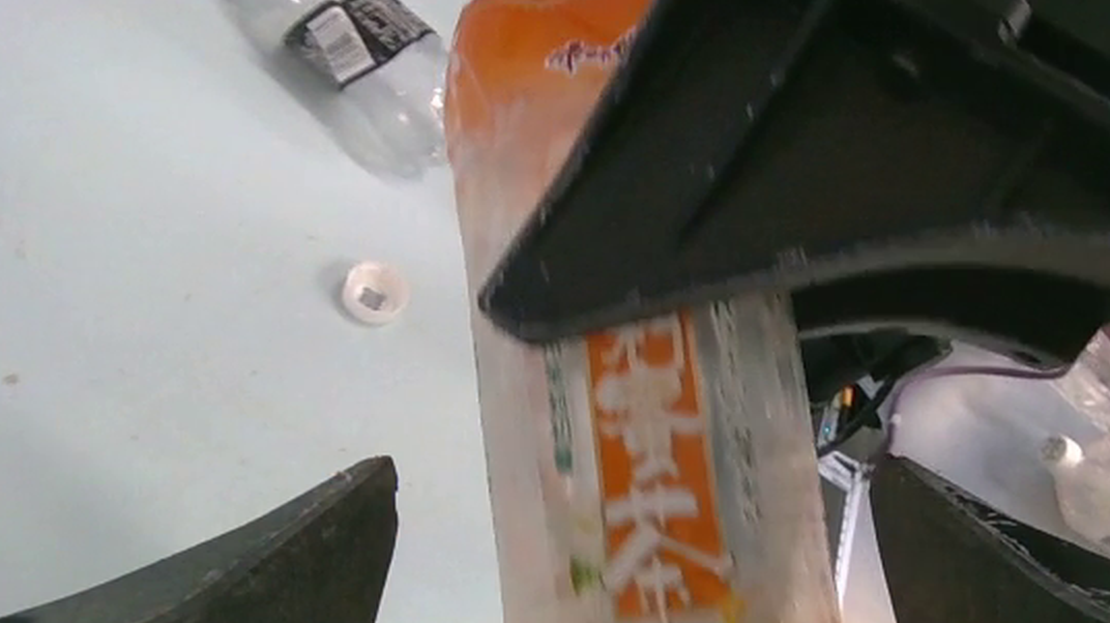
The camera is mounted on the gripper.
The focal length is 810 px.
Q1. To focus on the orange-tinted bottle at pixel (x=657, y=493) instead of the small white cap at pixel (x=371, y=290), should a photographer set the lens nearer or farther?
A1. Nearer.

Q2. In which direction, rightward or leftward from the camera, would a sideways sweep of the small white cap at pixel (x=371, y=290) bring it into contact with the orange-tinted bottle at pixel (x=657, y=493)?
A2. Rightward.

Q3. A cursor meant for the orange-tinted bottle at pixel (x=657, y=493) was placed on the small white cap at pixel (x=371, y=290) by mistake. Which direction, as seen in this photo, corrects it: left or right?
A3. Right.

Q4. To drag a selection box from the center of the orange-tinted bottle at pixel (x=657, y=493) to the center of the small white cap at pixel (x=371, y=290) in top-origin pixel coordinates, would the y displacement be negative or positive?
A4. Negative.

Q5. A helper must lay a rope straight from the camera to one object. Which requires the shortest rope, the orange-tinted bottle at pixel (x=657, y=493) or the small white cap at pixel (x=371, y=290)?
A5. The orange-tinted bottle.

